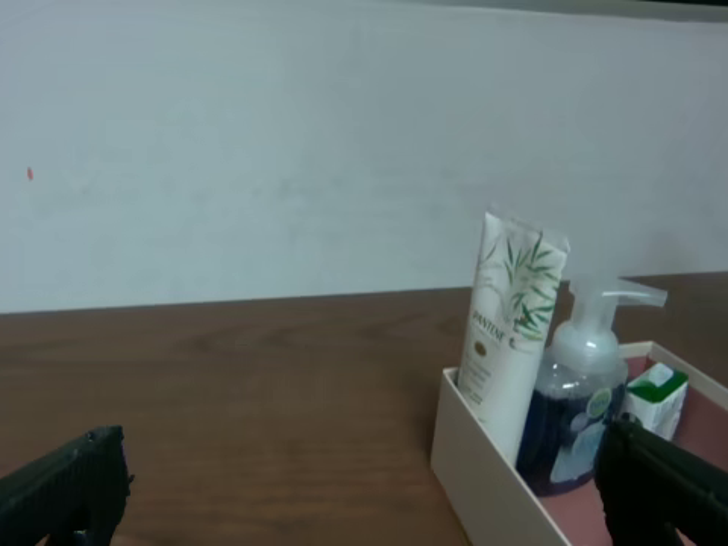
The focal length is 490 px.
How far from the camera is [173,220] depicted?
58.0 cm

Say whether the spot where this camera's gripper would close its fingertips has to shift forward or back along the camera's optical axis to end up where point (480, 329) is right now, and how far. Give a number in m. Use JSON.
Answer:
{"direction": "forward", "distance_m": 0.221}

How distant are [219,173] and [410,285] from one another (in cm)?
29.2

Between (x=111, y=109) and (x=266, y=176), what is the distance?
17.7 centimetres

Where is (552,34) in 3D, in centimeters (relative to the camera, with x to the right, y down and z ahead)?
(22.4, -28.4, 58.7)

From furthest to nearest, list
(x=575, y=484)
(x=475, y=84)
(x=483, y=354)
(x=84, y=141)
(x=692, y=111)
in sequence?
(x=692, y=111) > (x=475, y=84) > (x=84, y=141) > (x=575, y=484) > (x=483, y=354)

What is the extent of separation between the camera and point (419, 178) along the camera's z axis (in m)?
0.624

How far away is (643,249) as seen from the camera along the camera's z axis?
747mm

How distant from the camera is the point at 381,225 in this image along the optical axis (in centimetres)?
63.9

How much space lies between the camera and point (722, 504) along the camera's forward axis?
6.5 centimetres

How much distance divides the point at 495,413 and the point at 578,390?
64 millimetres

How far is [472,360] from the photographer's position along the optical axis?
1.058ft

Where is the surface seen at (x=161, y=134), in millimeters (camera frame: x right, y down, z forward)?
(-224, -153, 538)

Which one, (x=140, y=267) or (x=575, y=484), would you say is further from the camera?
(x=140, y=267)

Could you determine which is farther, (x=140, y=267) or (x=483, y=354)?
(x=140, y=267)

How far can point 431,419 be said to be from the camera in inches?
17.31

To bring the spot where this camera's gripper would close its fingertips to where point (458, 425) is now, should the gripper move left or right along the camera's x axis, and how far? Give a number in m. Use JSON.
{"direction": "right", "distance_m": 0.067}

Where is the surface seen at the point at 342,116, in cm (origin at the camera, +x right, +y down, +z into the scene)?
(-2.6, -18.2, 57.2)

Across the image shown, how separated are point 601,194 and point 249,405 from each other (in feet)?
1.806

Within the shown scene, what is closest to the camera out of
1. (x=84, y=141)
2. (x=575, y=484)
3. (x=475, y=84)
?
(x=575, y=484)

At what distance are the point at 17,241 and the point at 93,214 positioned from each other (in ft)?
0.301

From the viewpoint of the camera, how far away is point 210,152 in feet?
1.828

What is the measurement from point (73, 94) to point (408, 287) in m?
0.458

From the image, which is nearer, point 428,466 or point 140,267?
point 428,466

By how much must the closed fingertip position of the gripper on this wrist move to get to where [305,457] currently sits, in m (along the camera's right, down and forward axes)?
(-0.044, 0.112, 0.293)

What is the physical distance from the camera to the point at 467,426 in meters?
0.321

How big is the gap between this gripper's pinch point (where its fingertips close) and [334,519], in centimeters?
27.8
